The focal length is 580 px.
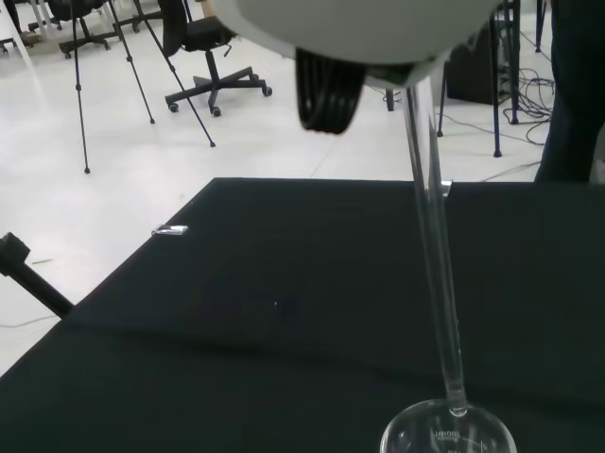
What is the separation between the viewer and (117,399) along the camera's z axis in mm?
498

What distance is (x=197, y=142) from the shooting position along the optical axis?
9.909 feet

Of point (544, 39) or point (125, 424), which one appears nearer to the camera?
point (125, 424)

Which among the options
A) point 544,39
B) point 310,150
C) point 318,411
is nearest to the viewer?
point 318,411

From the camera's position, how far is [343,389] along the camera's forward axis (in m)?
0.467

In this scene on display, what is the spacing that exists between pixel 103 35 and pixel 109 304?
534.1 centimetres

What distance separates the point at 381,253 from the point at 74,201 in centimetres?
232.8

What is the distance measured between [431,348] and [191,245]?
33.5 centimetres

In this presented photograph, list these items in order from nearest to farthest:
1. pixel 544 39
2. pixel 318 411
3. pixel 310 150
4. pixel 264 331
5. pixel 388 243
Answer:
1. pixel 318 411
2. pixel 264 331
3. pixel 388 243
4. pixel 310 150
5. pixel 544 39

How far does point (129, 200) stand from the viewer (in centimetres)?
255.7

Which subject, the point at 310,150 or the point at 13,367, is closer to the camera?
the point at 13,367

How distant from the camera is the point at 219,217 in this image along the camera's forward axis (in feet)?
2.487

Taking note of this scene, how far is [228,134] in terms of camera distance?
305.5 cm

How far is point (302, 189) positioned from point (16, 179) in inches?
104.13

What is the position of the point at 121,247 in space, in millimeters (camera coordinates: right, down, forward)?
(-702, 78, 2217)

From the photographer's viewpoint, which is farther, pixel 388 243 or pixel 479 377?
pixel 388 243

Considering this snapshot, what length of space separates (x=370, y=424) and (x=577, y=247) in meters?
0.295

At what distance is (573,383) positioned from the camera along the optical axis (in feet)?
1.430

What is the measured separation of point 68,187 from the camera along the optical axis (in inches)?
110.30

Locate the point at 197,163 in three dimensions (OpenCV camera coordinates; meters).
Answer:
(-0.522, -0.309, 2.791)

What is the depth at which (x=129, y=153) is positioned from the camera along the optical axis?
304.7cm

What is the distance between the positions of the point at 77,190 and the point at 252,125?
94.8 cm

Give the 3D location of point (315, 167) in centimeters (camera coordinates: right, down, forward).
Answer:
(4.4, -26.5, 254.0)
